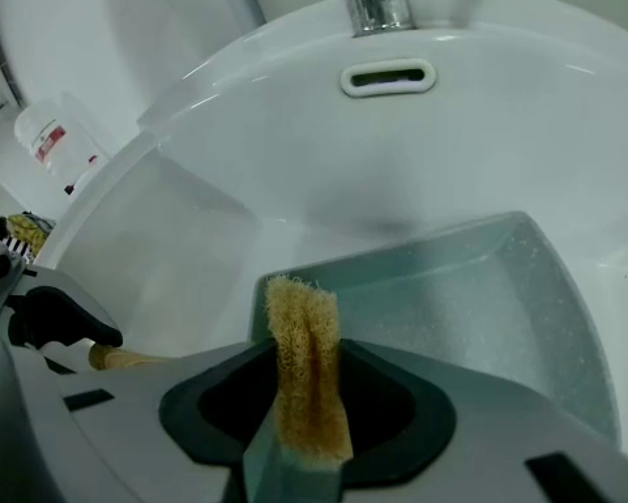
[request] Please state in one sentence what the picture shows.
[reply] The picture shows a gripper holding a tan, porous, sponge-like item over a white sink basin that contains a grey-green dustpan-like or tray-like object.
[request] How much farther into the scene does pixel 187,194 lie than pixel 311,72?
[reply] 13.9 centimetres
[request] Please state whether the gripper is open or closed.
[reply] Closed around an object.
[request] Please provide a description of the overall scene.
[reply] The view looks down into a glossy white basin with a metal fixture and an oval overflow opening at the top. A shallow grey-green object rests in the basin, while a gripper in the foreground holds a tan, rough-textured item. At the left, beyond the basin's rim, there is a white container with a red label.
